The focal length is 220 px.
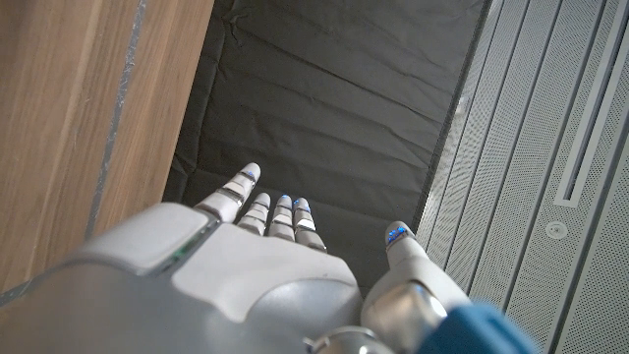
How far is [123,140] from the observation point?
40.4 centimetres

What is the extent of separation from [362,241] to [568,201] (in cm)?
96.5

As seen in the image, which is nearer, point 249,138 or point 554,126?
point 249,138

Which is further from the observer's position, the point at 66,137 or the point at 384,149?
the point at 384,149

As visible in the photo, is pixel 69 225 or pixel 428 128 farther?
pixel 428 128

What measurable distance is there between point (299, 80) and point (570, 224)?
1.239 meters

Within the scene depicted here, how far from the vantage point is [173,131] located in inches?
22.81

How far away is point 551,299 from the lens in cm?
92.5

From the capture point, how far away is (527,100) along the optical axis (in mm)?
1242

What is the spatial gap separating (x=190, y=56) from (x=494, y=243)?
1.565 m

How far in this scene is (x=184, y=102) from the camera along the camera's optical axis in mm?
590

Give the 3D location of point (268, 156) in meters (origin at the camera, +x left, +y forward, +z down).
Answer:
(0.151, 0.672, -0.079)

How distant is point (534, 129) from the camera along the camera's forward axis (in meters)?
1.170

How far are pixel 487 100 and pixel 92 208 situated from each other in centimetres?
196.8

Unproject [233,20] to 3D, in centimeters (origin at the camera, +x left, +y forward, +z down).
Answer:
(23.9, 62.0, -42.9)

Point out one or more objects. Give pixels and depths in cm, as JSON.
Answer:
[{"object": "black curtain", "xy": [324, 108], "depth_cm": 69.0}]

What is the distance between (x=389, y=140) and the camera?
741 mm

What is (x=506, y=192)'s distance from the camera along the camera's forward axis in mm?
1216
